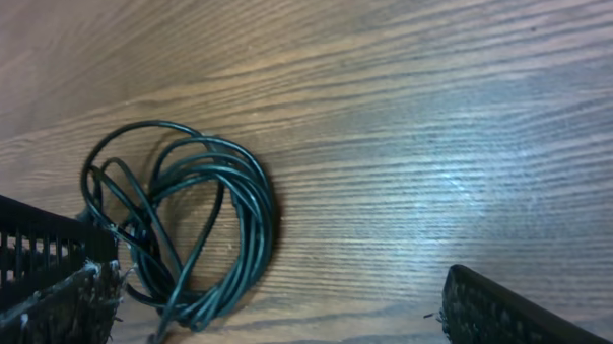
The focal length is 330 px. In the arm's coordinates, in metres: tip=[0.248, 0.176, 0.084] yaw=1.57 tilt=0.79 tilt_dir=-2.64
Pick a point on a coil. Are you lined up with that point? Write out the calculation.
Coil: at (208, 212)
Where the gripper would land if lowered vertically: (363, 262)
Gap right in the picture ~ -0.109 m
Gap up in the picture ~ 0.031 m
Picture right, in the arm's axes = (cos(yaw), sin(yaw)) = (cos(1.57), sin(1.57)) = (0.001, 1.000)
Picture up, in the arm's axes = (-sin(yaw), cos(yaw)) = (-1.000, 0.001)
Move = gap right * picture right + gap up * picture up = -0.109 * (0.001, 1.000) + 0.031 * (-1.000, 0.001) = (-0.031, -0.109) m
New position = tip + move = (0.248, 0.176) + (-0.031, -0.109) = (0.217, 0.067) m
Length of the move = sqrt((-0.031)**2 + (-0.109)**2) = 0.113 m
Lined up (within 0.02 m)? 0.113 >= 0.02, so no
